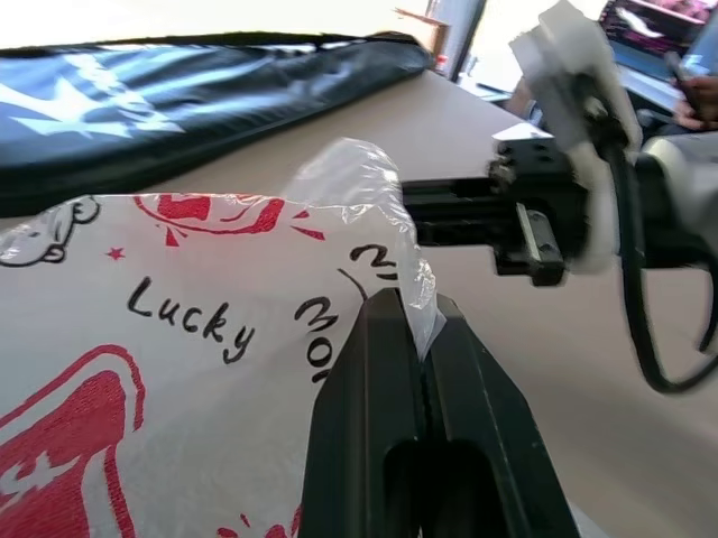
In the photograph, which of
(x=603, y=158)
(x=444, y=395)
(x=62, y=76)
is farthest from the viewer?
(x=62, y=76)

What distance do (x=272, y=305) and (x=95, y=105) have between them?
0.360m

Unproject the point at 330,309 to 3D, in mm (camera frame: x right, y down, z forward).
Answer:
(-7, 9, 107)

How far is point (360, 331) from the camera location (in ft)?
0.248

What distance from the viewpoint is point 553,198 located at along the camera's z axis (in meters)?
0.182

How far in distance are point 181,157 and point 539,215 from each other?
0.301 metres

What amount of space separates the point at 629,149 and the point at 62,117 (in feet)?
1.299

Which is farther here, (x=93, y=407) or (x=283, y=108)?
(x=283, y=108)

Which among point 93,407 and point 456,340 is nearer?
point 456,340

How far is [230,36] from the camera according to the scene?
51.8cm

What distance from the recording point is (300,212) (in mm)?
115

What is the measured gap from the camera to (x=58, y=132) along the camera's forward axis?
0.337 m

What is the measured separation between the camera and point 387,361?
0.222ft

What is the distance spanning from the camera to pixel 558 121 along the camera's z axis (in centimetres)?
17.0

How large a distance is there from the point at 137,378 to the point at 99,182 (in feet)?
0.851

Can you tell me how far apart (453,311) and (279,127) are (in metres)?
0.416

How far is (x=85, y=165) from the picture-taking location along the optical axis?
32.4cm

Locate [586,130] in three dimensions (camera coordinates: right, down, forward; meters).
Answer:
(0.085, -0.053, 0.165)

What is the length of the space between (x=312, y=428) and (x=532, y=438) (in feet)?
0.101

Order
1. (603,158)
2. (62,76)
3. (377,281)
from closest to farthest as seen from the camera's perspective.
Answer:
(377,281) → (603,158) → (62,76)

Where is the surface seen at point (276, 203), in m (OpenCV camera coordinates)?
(-0.022, -0.018, 0.118)

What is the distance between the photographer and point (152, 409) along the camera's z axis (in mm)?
121
